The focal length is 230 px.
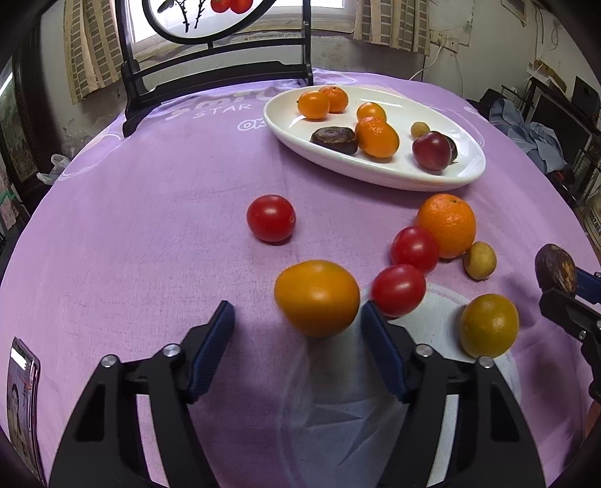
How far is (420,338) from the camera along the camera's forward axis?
110 millimetres

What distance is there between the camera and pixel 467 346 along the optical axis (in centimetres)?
9.2

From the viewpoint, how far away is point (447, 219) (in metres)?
0.122

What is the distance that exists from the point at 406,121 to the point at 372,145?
0.495 ft

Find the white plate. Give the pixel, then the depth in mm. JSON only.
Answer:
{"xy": [466, 176], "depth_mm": 143}

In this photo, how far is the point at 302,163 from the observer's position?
201 mm

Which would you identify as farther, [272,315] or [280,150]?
[280,150]

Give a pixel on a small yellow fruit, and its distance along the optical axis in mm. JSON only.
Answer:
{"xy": [479, 260], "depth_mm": 118}

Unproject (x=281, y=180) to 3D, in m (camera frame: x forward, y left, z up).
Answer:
(0.187, 0.013, 0.056)

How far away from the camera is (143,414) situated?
0.080 metres

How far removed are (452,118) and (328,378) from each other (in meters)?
0.439

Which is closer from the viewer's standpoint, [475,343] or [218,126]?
[475,343]

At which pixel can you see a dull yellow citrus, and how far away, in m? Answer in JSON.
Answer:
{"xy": [488, 325], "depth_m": 0.082}

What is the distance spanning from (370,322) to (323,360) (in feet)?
0.101

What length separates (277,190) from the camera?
17.9 cm

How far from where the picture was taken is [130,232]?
0.513ft

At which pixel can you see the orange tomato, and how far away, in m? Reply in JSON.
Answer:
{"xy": [317, 297], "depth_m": 0.096}

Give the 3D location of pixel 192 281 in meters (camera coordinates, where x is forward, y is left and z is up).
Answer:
(0.132, 0.065, -0.021)

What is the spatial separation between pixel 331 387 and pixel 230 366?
2.03 inches

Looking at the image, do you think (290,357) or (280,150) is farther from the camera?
(280,150)

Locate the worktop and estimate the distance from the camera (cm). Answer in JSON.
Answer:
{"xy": [131, 232], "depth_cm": 15.6}

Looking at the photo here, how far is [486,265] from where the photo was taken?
0.116 metres
